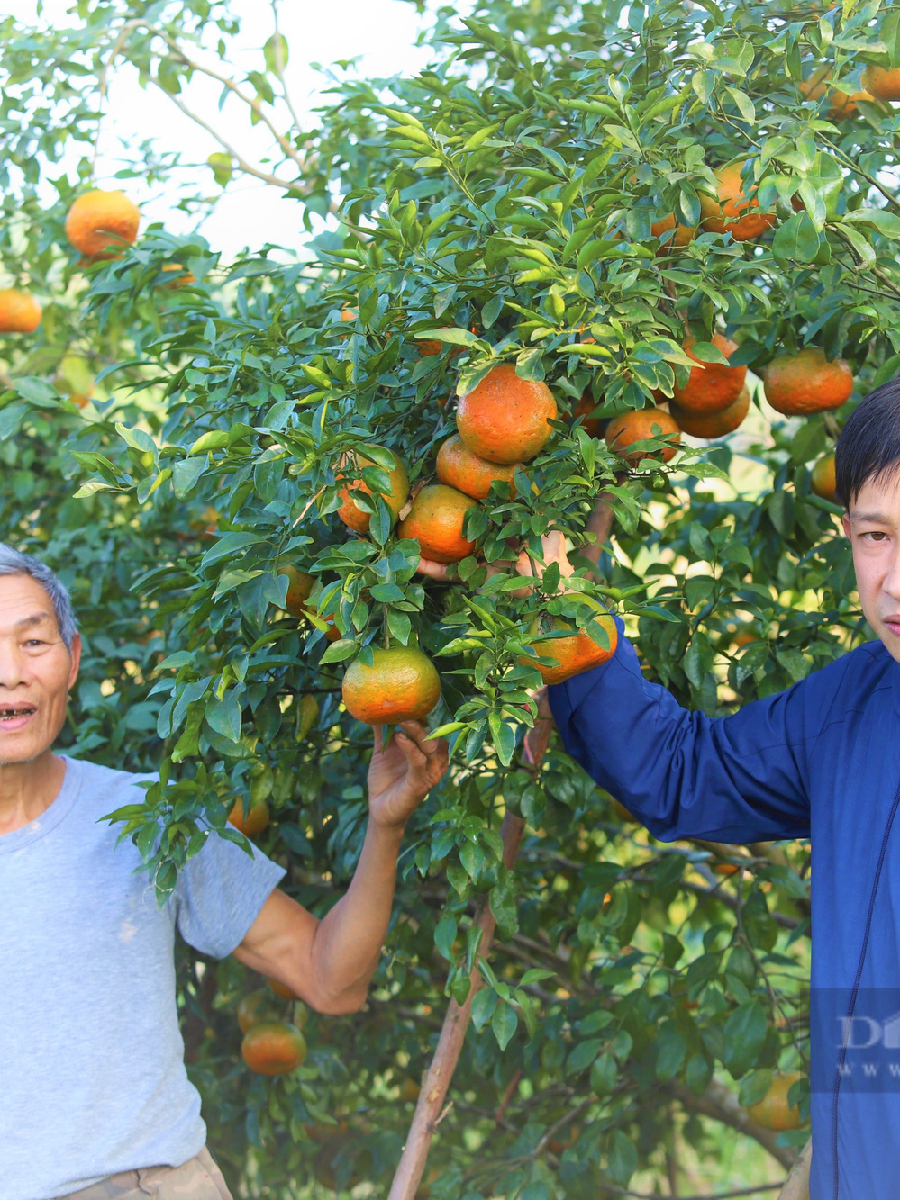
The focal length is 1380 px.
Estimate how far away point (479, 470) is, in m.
1.479
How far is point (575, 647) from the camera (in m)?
1.584
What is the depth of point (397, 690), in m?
1.445
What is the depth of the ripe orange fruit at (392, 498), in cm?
144.3
